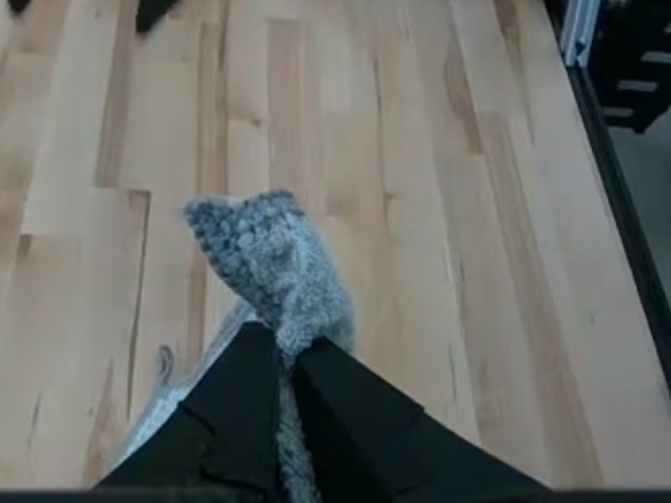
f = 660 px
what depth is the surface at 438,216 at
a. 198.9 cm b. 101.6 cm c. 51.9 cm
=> c
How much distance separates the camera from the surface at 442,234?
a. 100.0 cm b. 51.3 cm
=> b
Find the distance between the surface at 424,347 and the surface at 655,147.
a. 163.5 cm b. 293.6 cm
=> a
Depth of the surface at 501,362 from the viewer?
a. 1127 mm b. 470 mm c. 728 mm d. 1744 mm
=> b
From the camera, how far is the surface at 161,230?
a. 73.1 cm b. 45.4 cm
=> b
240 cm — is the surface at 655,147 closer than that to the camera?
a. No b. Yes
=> b
